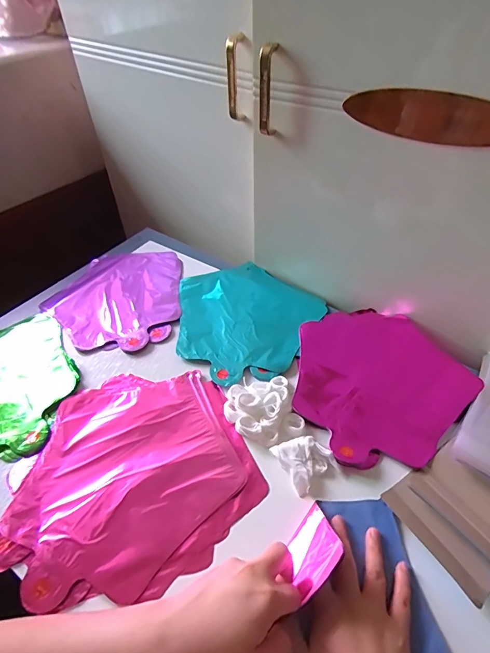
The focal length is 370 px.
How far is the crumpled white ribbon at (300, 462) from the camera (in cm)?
41.6
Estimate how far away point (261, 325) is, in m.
0.582
